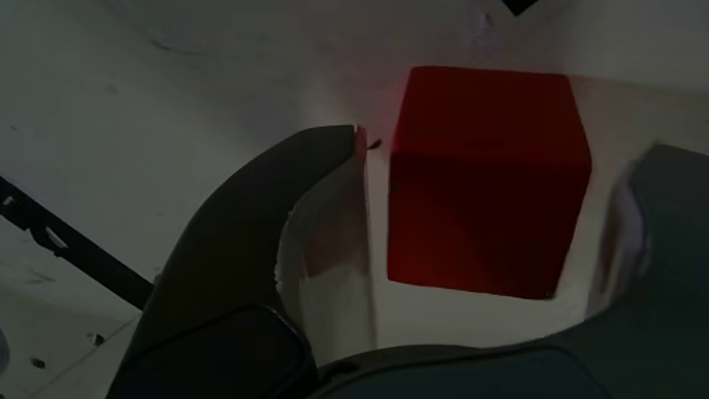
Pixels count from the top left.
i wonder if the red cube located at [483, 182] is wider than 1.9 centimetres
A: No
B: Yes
B

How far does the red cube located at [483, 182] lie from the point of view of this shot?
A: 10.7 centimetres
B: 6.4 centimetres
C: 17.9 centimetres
A

